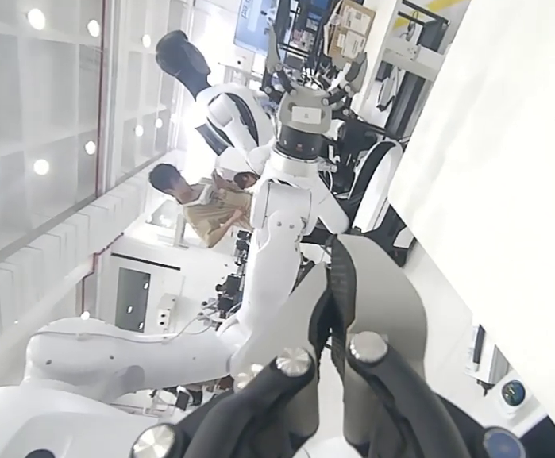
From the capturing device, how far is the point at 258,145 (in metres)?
1.719

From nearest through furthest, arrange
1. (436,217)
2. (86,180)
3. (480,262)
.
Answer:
(480,262)
(436,217)
(86,180)

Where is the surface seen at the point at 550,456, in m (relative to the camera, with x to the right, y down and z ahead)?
(0.485, 0.400, 0.519)

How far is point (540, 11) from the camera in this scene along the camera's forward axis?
0.373m

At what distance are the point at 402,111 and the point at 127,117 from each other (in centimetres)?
545.3

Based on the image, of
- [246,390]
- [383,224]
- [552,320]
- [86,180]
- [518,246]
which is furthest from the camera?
[86,180]

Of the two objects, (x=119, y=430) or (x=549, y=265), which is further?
(x=119, y=430)

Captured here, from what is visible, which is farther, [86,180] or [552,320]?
[86,180]

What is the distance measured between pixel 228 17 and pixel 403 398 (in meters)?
6.459

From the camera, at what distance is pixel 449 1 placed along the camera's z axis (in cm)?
227.7

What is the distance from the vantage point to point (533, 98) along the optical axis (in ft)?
1.122

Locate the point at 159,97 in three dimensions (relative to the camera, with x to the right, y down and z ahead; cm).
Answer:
(-188.0, -222.6, 683.3)

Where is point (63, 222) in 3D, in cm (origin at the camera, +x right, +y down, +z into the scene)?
(-287.1, -5.4, 557.9)

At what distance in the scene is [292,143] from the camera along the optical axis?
0.514 metres

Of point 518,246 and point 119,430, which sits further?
point 119,430

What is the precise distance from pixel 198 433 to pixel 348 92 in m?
0.484

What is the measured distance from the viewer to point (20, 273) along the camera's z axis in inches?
200.83

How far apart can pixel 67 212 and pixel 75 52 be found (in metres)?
2.173

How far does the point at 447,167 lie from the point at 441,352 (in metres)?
1.322

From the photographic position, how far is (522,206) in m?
0.312

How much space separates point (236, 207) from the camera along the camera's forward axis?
249.7 centimetres

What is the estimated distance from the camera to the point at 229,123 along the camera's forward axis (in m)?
1.708

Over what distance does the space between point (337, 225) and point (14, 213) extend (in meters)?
4.705
